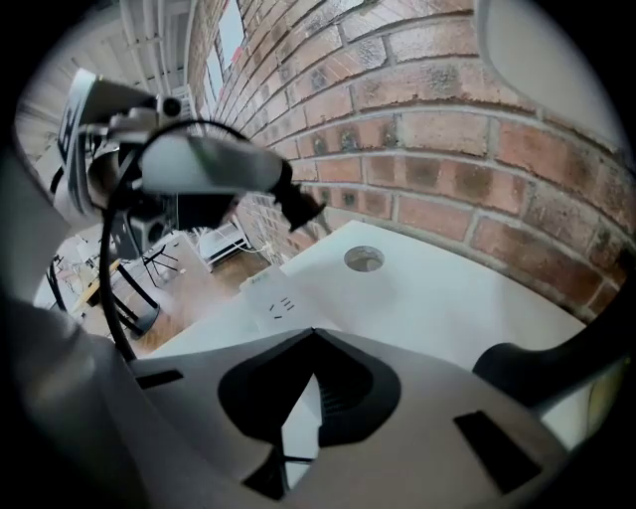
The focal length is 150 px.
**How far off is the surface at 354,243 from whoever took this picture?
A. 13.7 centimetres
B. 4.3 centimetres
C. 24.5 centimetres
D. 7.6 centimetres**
C

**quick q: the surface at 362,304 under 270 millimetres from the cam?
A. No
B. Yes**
B

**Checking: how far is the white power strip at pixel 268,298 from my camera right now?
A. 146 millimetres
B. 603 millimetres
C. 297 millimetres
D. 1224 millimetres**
A

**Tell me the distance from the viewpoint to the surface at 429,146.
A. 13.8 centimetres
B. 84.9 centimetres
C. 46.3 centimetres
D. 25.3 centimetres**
A

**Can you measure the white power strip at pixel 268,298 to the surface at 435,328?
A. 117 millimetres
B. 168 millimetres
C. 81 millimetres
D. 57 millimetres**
B

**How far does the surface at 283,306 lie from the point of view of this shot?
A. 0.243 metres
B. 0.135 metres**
B

